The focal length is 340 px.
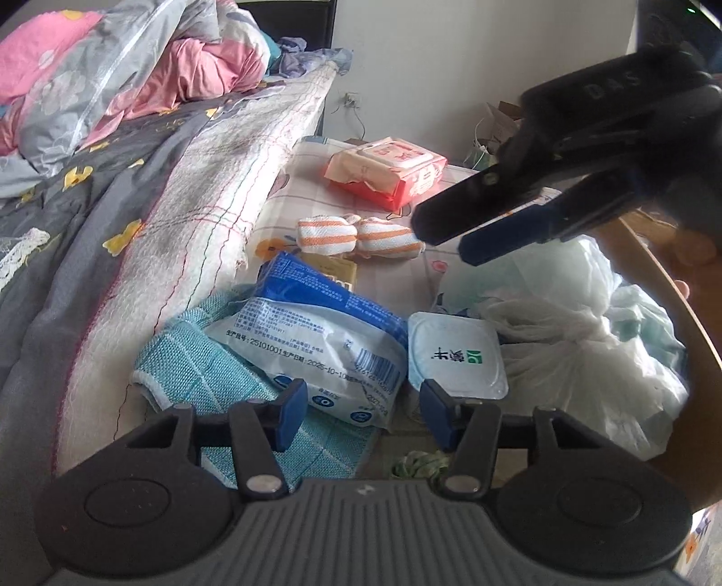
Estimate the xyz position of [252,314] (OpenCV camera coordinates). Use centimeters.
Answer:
(-6.7, 0.4, 19.1)

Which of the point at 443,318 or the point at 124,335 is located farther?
the point at 443,318

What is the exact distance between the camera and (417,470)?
179 millimetres

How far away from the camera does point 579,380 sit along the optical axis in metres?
0.18

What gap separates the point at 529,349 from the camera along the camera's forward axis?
0.689 ft

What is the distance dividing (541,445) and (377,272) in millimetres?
279

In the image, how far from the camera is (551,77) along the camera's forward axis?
1438 mm

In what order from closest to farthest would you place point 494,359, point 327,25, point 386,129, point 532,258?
point 494,359, point 532,258, point 327,25, point 386,129

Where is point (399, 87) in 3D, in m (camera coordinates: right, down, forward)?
(0.184, -1.216, 1.567)

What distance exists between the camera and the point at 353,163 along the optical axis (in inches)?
16.58

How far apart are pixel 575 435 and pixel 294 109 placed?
0.73 metres

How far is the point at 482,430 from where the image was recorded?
0.267 feet

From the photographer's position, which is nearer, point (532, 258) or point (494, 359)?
point (494, 359)

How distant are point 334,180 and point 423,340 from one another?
328 mm

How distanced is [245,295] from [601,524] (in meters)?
0.23

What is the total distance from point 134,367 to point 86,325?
0.07 m

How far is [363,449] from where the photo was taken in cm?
20.5

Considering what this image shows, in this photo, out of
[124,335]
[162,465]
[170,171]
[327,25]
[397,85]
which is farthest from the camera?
[397,85]

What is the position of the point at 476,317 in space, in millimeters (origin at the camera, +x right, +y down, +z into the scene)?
(90, 8, 265)

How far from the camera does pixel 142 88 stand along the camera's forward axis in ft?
2.06

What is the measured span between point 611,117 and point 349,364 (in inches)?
7.14

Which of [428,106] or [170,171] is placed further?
[428,106]

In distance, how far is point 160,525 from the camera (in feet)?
0.14
